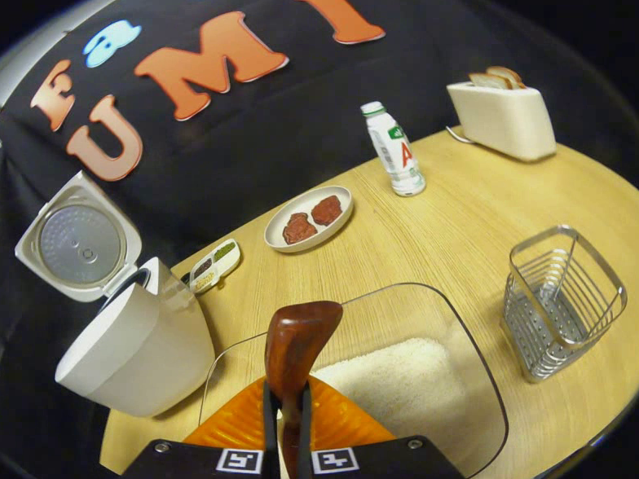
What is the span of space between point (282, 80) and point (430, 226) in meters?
0.576

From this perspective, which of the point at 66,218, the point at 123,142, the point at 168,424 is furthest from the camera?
the point at 123,142

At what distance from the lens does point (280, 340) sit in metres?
0.089

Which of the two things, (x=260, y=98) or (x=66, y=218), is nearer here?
(x=66, y=218)

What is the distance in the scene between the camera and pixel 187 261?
2.552ft

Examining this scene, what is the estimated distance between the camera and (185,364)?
0.268 metres

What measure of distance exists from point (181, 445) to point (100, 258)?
0.505 meters

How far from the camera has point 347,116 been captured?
672 millimetres

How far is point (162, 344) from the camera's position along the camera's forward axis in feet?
0.814

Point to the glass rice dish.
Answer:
[473, 358]

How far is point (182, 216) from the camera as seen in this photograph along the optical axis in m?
0.782

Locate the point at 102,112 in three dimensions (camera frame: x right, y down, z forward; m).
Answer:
(-0.636, -0.484, 0.487)

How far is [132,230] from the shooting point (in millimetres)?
405

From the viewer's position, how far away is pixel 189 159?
670 mm

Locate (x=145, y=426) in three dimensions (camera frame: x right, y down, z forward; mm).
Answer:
(-304, 382, 265)

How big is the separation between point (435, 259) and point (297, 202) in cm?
39.2

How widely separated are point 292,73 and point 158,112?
0.396 meters

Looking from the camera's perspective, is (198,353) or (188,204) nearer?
(198,353)
